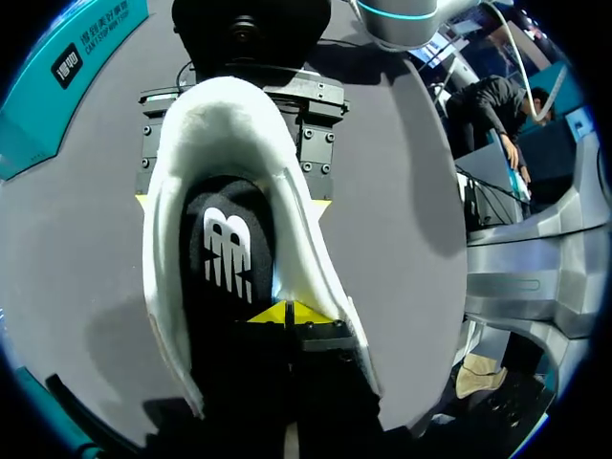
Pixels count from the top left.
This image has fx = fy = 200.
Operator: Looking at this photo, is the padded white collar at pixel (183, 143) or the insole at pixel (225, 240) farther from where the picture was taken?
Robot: insole
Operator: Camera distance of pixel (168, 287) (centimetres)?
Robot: 7.5
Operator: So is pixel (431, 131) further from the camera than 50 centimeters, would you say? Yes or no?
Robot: no
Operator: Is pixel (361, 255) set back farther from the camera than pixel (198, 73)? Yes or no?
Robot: yes
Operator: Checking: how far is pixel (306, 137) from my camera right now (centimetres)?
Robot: 11.1
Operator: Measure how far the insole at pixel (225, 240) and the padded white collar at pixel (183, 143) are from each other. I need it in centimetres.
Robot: 6.6
